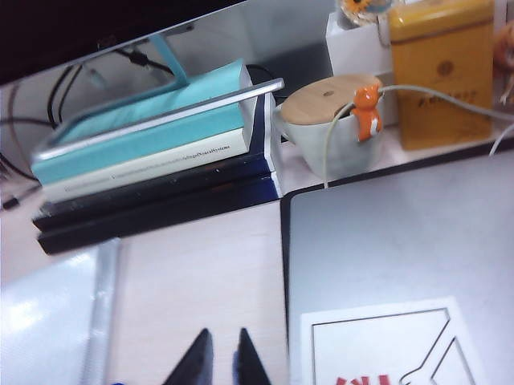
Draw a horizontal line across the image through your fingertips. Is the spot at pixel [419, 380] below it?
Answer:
yes
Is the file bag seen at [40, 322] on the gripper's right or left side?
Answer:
left
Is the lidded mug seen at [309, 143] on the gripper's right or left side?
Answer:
right
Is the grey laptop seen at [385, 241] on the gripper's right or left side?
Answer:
right
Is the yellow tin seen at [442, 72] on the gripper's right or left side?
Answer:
right
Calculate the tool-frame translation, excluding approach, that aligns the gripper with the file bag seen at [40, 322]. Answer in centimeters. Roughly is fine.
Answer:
20 centimeters left and 20 centimeters down
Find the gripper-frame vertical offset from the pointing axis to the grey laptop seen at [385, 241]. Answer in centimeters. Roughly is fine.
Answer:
9 centimeters down
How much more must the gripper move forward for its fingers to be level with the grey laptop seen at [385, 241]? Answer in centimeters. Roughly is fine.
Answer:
15 centimeters
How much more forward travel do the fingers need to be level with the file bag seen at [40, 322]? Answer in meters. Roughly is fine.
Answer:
0.16 meters
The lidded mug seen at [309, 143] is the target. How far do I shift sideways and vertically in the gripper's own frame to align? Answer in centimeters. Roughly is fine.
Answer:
5 centimeters right and 7 centimeters down
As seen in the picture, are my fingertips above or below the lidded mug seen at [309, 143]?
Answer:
below
